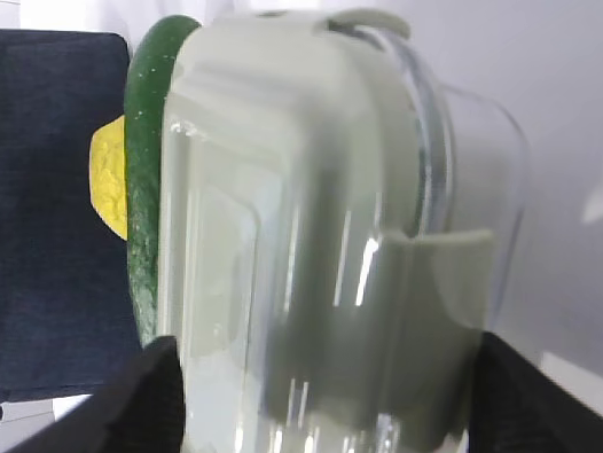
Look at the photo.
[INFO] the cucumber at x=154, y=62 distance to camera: 23 cm
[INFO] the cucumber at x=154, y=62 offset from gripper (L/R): 7 cm to the left
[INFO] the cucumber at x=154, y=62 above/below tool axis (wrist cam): 5 cm up
